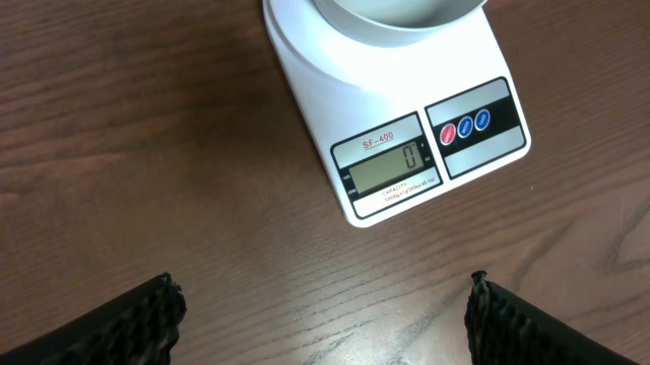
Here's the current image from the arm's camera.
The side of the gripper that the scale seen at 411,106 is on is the right.
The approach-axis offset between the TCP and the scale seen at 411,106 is 159 mm.
